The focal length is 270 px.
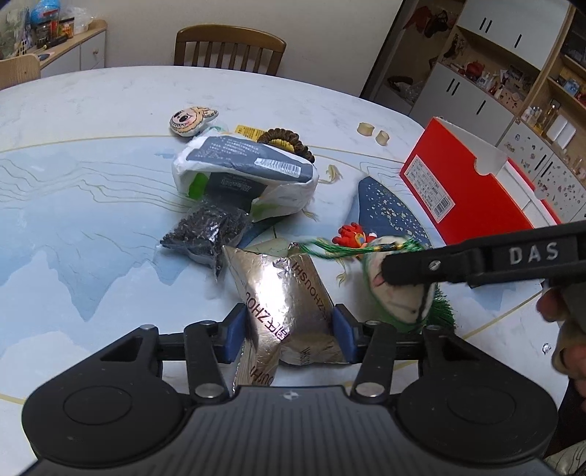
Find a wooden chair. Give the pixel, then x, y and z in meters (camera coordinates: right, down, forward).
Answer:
[232,34], at (-0.232, -0.841, 0.849)

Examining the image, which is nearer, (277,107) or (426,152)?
(426,152)

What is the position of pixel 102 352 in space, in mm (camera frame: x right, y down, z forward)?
(-61, 35, 69)

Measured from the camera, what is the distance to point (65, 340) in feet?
0.42

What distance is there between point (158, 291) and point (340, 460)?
0.561 ft

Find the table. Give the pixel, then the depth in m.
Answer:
(92, 227), 0.187 m

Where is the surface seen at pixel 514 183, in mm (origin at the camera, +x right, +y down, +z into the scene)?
(457, -123, 411)

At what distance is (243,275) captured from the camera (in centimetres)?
14.2

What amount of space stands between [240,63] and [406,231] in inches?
42.89

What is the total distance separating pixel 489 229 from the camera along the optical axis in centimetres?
25.2

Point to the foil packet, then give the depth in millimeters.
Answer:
[289, 311], 135 millimeters

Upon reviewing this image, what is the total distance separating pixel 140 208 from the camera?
8.44 inches

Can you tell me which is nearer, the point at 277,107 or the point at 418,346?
the point at 418,346

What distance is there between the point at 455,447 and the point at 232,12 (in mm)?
1296

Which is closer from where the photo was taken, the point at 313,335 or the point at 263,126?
the point at 313,335

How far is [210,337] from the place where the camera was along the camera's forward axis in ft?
0.32

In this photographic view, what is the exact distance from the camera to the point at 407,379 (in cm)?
18.4

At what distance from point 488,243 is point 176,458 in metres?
0.11

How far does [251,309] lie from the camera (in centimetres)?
13.4

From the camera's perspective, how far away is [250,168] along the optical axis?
0.18 m
